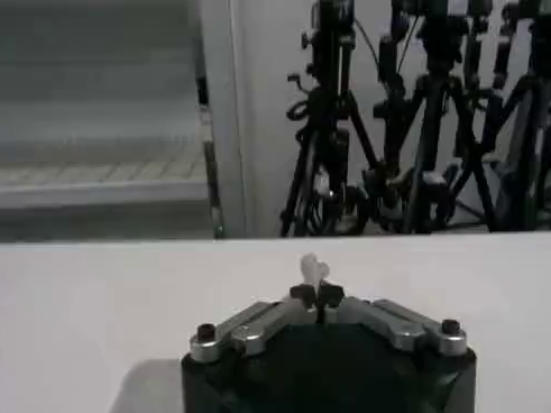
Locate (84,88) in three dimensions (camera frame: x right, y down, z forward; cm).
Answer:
(-52.0, -32.3, 106.7)

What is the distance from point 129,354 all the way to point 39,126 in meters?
1.07

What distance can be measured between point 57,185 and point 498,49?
3.769 ft

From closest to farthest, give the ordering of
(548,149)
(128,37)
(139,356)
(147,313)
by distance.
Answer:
(139,356), (147,313), (548,149), (128,37)

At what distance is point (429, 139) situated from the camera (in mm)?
891

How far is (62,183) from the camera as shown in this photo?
824mm

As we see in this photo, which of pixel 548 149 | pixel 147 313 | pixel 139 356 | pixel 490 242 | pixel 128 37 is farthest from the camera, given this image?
pixel 128 37

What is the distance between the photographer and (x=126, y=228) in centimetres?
111.5

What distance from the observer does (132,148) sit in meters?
1.04

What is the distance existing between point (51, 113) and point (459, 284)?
116.0 centimetres

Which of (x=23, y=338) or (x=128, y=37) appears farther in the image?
(x=128, y=37)

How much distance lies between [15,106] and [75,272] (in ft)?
3.16

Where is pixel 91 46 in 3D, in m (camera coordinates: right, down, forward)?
(-0.483, -0.421, 1.027)

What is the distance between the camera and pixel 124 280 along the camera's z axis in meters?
0.34

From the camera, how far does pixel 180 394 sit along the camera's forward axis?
0.22 metres

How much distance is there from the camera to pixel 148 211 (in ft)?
3.62

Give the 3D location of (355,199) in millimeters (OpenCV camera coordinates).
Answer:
(184, -16, 842)

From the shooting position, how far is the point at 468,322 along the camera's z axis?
0.26 m

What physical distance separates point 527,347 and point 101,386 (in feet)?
0.91

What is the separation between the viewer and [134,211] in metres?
1.10

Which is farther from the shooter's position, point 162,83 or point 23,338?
point 162,83

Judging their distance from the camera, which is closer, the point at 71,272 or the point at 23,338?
the point at 23,338

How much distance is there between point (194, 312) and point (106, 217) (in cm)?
91.8
